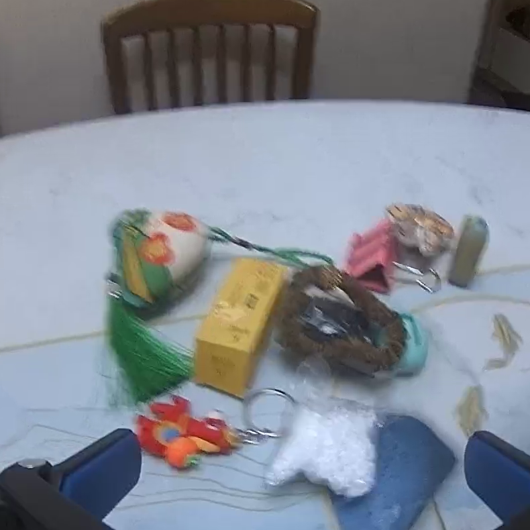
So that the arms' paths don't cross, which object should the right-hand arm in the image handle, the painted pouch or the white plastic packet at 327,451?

the white plastic packet

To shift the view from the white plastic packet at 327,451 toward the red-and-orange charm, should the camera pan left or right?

left

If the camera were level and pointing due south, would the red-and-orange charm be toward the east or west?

east

